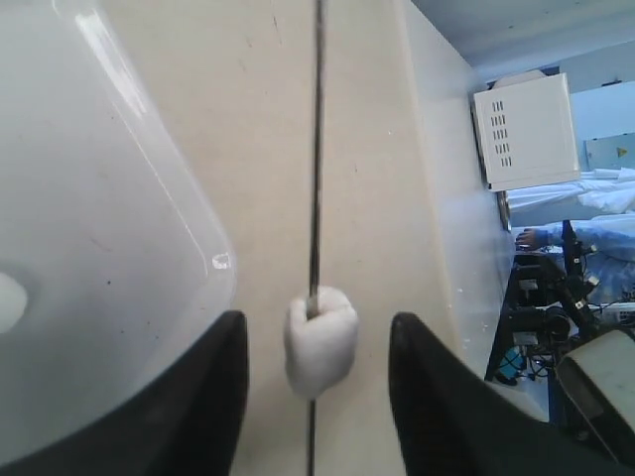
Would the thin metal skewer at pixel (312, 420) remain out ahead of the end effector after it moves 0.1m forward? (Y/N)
Y.
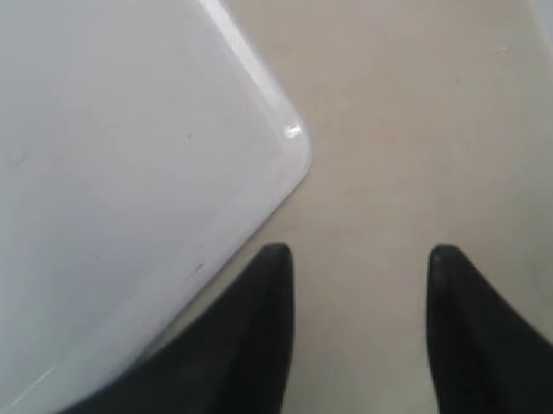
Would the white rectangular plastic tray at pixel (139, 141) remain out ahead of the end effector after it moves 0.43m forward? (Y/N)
N.
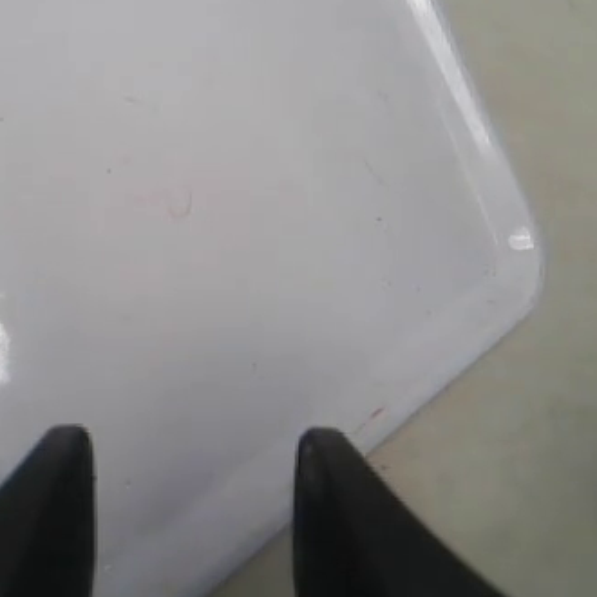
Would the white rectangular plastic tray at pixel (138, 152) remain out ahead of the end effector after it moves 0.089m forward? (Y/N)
Y.
